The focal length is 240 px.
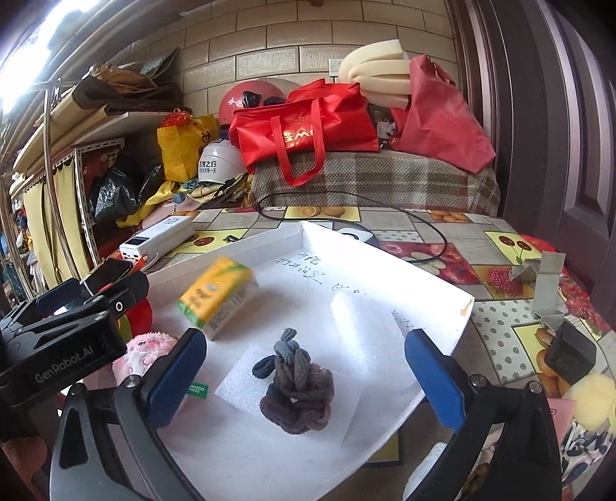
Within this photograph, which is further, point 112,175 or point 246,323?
point 112,175

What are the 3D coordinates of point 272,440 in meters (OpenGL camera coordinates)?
(-0.021, -0.114, -0.119)

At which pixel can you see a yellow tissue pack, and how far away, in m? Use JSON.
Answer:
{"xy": [218, 299], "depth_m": 0.195}

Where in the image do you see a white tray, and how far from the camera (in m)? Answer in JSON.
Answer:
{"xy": [385, 260], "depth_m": 0.246}

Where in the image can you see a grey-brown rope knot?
(297, 389)

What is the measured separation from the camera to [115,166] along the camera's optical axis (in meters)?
0.688

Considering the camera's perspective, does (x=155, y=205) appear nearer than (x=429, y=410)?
No

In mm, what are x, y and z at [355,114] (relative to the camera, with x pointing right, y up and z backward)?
(132, 381, -522)

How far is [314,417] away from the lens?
10.3 cm

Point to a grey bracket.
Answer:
[547,281]

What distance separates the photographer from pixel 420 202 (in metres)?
0.567

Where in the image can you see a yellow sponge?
[593,397]

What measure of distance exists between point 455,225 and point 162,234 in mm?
554

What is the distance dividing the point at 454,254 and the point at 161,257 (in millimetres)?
485

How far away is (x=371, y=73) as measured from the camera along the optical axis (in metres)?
0.502

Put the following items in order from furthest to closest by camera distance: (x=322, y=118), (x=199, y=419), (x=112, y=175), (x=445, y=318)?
1. (x=112, y=175)
2. (x=322, y=118)
3. (x=445, y=318)
4. (x=199, y=419)

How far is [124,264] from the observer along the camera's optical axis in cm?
28.5

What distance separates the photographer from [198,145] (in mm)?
711

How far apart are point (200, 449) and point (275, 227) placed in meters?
0.386

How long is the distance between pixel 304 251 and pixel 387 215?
0.230 metres

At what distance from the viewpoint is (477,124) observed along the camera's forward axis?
16.94 inches

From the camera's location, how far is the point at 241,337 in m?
0.200

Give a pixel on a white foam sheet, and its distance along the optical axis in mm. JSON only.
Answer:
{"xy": [370, 328], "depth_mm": 166}
